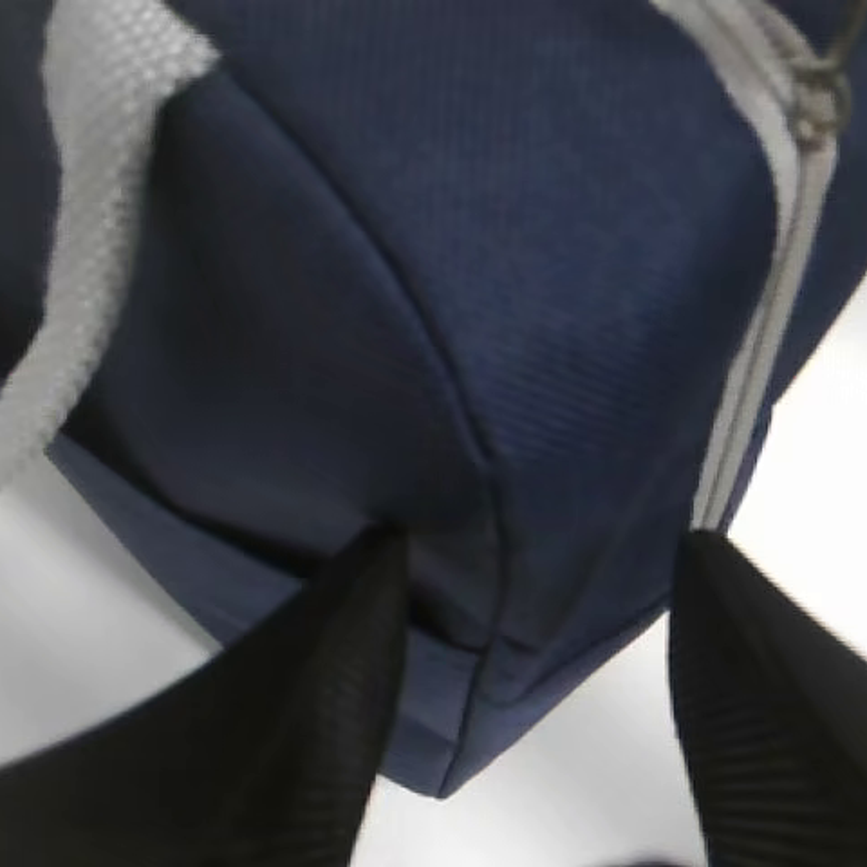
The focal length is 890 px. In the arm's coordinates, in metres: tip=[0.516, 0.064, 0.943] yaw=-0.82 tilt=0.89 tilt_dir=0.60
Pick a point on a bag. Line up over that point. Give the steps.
Bag: at (349, 199)
Spot straight below the gripper: (434, 794)
Error right in the picture ≈ -0.031 m
Error up in the picture ≈ 0.031 m
Picture right, in the arm's axes = (cos(yaw), sin(yaw)) = (cos(-0.82), sin(-0.82)) = (0.682, -0.731)
Picture up, in the arm's axes = (-sin(yaw), cos(yaw)) = (0.731, 0.682)
Move = error right * picture right + error up * picture up = -0.031 * (0.682, -0.731) + 0.031 * (0.731, 0.682) = (0.002, 0.044) m
Target = tip + move = (0.516, 0.064) + (0.002, 0.044) = (0.518, 0.108) m
Length of the move = sqrt(0.002^2 + 0.044^2) = 0.044 m
Lined up already (within 0.02 m)? 0.044 >= 0.02, so no
